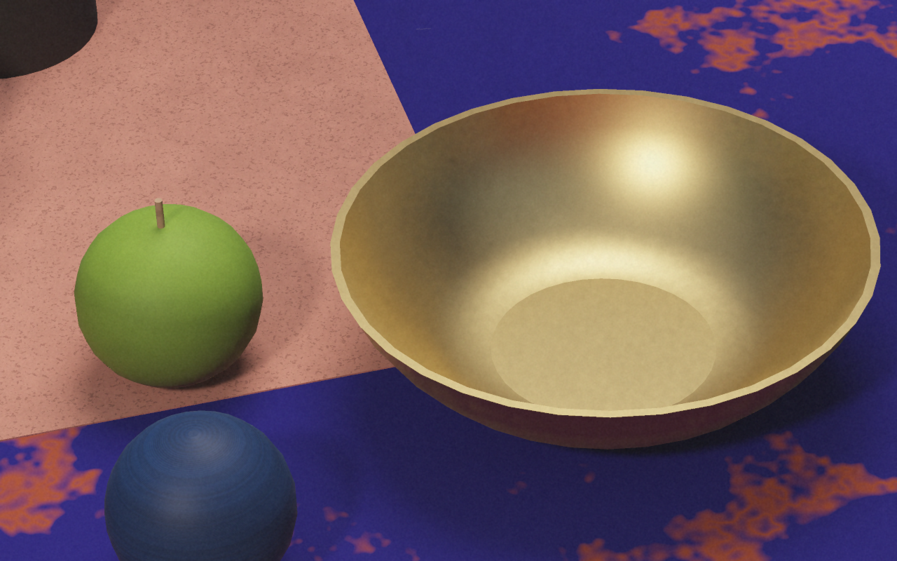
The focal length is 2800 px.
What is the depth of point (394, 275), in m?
0.919
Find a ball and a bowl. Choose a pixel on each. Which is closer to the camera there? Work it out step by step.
Ball: pixel (200, 493), depth ≈ 79.7 cm
Bowl: pixel (605, 264), depth ≈ 95.2 cm
Compare the depths: 79.7 < 95.2
Answer: ball
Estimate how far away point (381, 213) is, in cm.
92.5
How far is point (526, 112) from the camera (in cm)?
95.7
